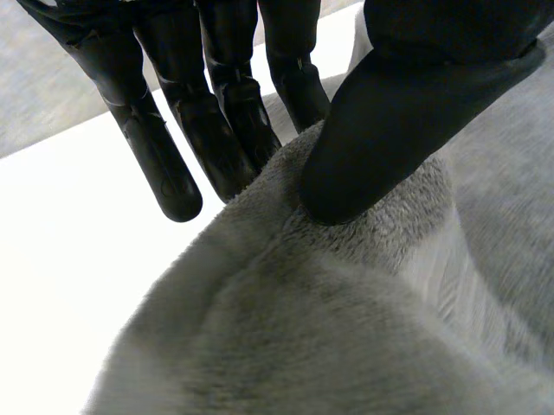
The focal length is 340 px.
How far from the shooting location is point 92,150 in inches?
18.43

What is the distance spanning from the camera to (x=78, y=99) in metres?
0.577

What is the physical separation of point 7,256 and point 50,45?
37.4 centimetres

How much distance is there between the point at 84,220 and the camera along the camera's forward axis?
1.172 ft

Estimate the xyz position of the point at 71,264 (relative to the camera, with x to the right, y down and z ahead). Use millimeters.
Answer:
(-194, 51, 316)

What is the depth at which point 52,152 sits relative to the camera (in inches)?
19.79

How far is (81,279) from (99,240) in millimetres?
44

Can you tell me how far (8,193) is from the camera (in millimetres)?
421

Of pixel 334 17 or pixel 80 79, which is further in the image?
pixel 334 17

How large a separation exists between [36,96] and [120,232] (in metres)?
0.374

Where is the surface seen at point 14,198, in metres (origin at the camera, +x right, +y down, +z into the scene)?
(-0.319, -0.015, 0.408)

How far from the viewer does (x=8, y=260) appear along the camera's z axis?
1.082 feet

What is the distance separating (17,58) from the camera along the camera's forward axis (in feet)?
1.684

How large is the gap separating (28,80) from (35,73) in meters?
0.014

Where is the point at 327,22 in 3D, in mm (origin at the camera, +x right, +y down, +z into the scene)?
(107, -405, 728)

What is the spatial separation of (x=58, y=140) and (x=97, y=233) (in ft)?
0.983

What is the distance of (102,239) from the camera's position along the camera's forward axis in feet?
1.096

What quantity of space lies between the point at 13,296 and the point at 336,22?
2.394ft

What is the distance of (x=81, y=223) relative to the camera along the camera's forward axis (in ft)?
1.160
